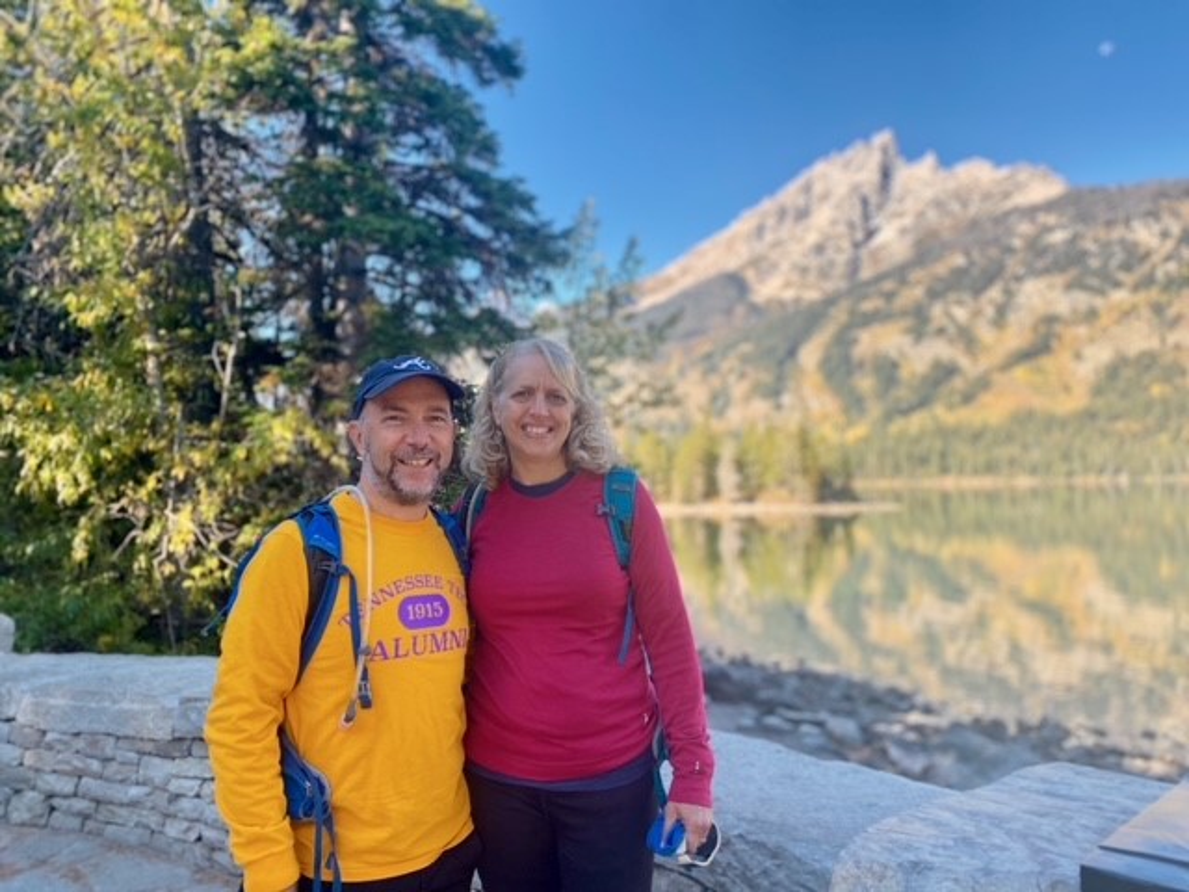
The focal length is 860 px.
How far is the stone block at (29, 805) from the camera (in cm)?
362.5
